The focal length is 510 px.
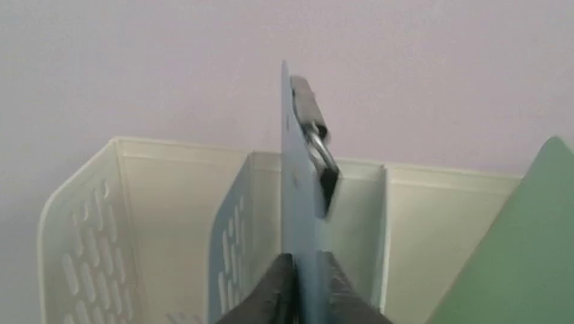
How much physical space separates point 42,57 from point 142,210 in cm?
13.2

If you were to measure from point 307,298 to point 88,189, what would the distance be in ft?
0.669

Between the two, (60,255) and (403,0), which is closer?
(60,255)

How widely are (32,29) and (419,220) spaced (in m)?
0.272

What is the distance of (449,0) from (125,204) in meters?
0.248

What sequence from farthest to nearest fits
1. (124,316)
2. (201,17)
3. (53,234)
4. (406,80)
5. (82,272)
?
(406,80) → (201,17) → (124,316) → (82,272) → (53,234)

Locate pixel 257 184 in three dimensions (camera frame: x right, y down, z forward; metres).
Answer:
(-0.017, 0.013, 0.292)

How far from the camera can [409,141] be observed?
39.7 centimetres

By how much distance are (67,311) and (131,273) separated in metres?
0.057

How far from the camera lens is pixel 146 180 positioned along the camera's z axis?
11.78 inches

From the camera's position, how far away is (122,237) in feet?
1.012

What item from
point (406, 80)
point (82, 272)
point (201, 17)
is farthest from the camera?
point (406, 80)

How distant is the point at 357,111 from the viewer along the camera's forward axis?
15.06 inches

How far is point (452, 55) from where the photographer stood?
36.6 cm

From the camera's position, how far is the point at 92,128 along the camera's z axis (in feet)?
1.236

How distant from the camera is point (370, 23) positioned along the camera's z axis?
352mm

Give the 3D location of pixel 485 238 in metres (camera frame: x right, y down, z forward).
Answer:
(0.115, 0.045, 0.291)

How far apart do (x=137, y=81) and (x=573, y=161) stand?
0.900ft

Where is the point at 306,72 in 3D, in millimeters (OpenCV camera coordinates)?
(14, -63, 365)

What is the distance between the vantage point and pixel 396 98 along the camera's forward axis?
379mm

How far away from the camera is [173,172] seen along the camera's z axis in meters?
0.294

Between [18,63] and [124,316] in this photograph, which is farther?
[18,63]

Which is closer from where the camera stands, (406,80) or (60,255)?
(60,255)
